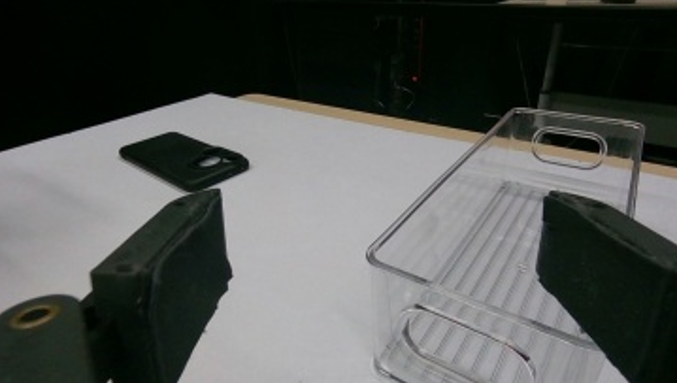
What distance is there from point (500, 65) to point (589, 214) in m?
1.986

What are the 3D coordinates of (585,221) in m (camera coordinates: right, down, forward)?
(0.049, 0.006, 0.081)

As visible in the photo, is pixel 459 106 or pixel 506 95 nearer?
pixel 506 95

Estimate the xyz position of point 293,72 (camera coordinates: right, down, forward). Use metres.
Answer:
(-0.194, -0.511, 1.757)

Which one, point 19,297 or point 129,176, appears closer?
point 19,297

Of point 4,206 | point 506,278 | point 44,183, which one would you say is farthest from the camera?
point 44,183

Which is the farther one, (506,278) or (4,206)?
(4,206)

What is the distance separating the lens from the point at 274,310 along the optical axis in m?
0.258

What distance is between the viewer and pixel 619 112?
1.486 meters

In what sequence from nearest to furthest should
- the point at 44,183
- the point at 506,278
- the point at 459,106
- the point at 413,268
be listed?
the point at 413,268 → the point at 506,278 → the point at 44,183 → the point at 459,106

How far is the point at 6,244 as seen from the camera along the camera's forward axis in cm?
33.8

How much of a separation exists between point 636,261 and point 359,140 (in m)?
0.451

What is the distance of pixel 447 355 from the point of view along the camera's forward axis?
0.216 metres

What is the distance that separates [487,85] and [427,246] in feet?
6.188

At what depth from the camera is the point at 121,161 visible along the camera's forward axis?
482mm

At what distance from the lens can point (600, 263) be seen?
0.251ft

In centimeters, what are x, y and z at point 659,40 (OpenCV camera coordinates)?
(119.4, -56.3, 148.5)

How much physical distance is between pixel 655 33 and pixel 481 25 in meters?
0.657

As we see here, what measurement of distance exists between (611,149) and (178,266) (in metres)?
0.355

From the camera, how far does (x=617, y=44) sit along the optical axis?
5.026ft

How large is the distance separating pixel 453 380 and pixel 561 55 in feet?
5.896

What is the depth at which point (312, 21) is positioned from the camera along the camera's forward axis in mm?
1657

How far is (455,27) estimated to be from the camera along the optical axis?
75.63 inches
